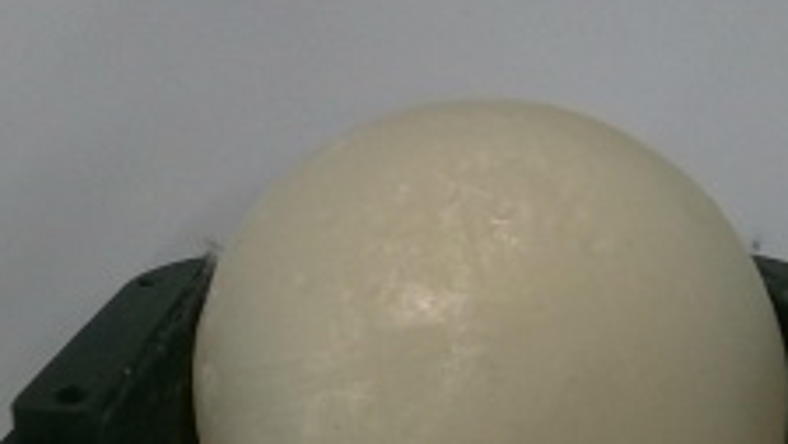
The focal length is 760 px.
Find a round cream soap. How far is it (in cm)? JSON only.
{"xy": [492, 372], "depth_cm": 7.0}
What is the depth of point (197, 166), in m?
0.127
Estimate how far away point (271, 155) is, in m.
0.128
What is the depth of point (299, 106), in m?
0.132
